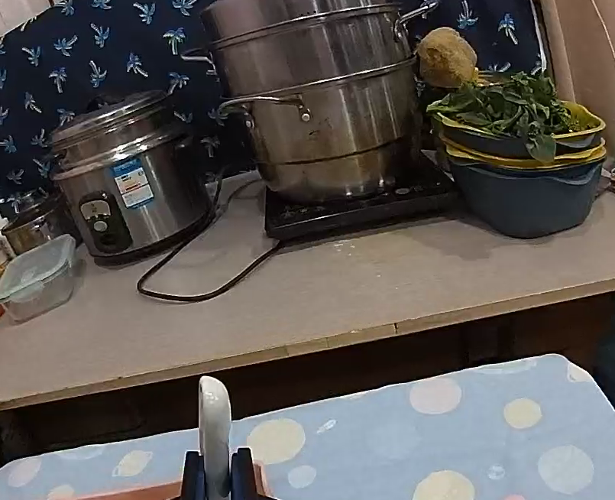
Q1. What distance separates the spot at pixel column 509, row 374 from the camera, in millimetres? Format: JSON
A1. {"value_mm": 415}

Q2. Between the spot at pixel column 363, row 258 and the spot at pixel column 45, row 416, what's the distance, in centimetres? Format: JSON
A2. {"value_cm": 55.4}

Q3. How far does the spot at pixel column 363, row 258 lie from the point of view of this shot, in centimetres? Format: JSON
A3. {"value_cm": 60.9}

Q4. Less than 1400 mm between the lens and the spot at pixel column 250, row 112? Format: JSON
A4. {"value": true}

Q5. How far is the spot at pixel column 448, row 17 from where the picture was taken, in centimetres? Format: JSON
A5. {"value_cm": 83.6}

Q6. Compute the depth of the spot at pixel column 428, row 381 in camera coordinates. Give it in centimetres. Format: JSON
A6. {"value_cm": 43.1}

